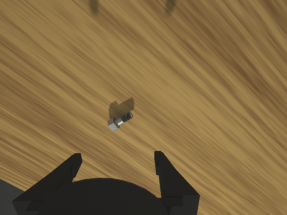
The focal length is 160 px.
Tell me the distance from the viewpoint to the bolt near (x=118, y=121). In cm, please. About 21.4 cm from the camera.
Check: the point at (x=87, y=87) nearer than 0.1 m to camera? no
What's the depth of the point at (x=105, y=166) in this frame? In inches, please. Approximately 10.0 in.
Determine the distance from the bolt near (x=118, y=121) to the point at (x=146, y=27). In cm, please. Best guess: 12.0 cm.
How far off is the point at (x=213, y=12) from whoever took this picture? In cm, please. 18.2 cm, roughly.
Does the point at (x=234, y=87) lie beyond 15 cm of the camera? yes
